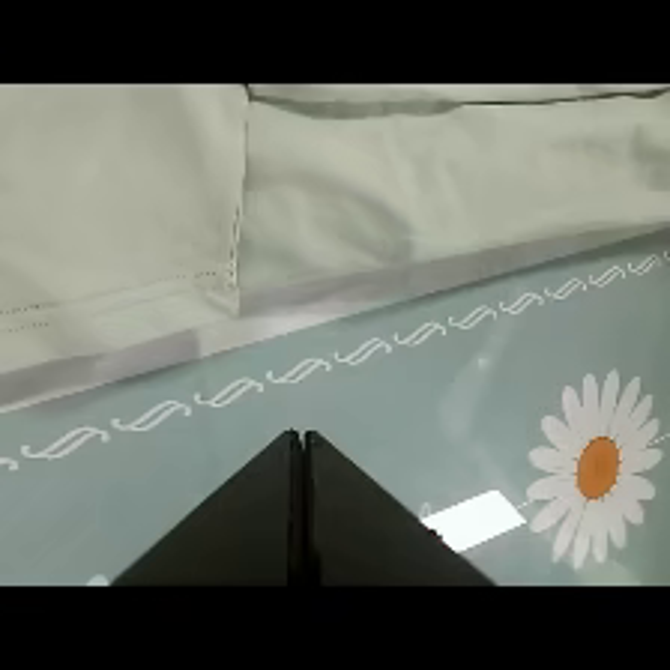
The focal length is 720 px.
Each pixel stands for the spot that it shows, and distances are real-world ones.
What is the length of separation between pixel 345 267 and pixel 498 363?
0.358 ft

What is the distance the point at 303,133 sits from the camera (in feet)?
1.022

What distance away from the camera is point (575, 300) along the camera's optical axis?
408 millimetres

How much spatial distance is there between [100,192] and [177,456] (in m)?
0.110

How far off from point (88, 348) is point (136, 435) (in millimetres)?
40

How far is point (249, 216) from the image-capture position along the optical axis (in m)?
0.304

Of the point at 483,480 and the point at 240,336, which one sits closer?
the point at 240,336

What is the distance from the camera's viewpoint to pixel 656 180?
432mm

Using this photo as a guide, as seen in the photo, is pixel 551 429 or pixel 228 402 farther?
pixel 551 429

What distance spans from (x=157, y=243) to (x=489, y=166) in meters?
0.179

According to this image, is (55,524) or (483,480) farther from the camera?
(483,480)

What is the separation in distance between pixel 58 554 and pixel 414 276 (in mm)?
201

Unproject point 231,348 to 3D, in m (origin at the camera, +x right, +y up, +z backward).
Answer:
(-0.034, -0.001, -0.306)

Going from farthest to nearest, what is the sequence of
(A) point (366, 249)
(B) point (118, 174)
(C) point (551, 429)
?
(C) point (551, 429), (A) point (366, 249), (B) point (118, 174)

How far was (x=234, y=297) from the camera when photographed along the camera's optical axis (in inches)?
11.99

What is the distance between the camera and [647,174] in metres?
0.427

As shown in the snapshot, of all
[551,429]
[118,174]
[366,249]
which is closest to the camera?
[118,174]

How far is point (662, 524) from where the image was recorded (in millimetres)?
472

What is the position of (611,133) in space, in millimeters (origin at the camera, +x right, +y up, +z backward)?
(170, 121, -407)

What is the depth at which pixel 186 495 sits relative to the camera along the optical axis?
0.303m

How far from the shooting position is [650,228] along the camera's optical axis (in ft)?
1.425

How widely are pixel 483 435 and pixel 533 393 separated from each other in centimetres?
4.2

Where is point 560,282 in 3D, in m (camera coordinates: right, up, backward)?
(0.139, 0.036, -0.401)
